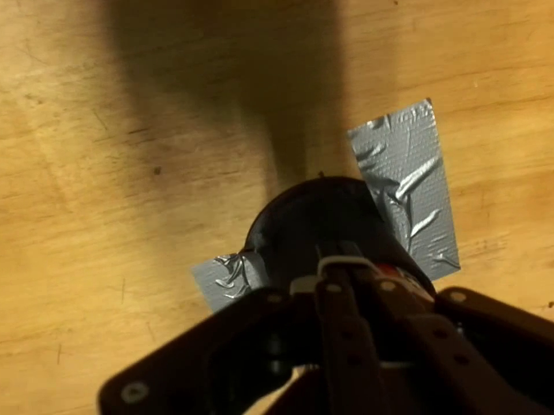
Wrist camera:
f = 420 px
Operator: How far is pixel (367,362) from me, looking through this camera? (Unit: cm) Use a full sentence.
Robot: Looking through the camera, pixel (367,362) is about 8 centimetres away.
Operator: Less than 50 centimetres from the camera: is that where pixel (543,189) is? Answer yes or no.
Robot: yes
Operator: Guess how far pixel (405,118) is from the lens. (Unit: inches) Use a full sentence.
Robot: From the lens, pixel (405,118) is about 9 inches away.
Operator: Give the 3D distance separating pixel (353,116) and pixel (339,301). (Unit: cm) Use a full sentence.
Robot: The straight-line distance between pixel (353,116) and pixel (339,301) is 14 centimetres.
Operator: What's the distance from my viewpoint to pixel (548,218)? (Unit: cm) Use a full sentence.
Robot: The distance from the camera to pixel (548,218) is 28 centimetres.
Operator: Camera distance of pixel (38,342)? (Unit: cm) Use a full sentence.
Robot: The camera sees pixel (38,342) at a depth of 27 centimetres.
